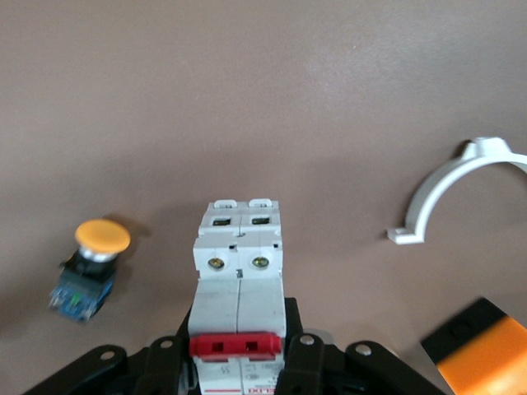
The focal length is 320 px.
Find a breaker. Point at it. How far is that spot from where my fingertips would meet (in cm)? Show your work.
Where the fingertips would meet: pixel (244, 314), depth ≈ 16.4 cm
Breaker: pixel (236, 320), depth ≈ 11.4 cm
Forward = object depth − fingertip depth = 11.4 − 16.4 = -5.0 cm
Right of the fingertips ≈ 0.1 cm
Down from the fingertips ≈ -1.6 cm
Straight-line distance = √(forward² + right² + down²) = √((-5.0)² + 0.1² + (-1.6)²) = 5.3 cm
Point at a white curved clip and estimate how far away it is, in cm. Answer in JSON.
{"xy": [483, 151], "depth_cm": 23.6}
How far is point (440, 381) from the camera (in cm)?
30.0
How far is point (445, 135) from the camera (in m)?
0.248
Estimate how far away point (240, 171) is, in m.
0.255
